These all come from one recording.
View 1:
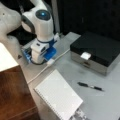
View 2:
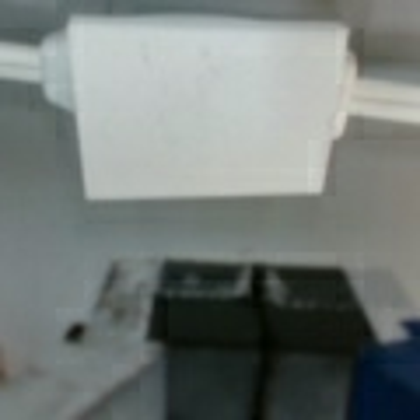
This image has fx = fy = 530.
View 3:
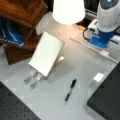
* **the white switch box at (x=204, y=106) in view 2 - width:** 0.03 metres
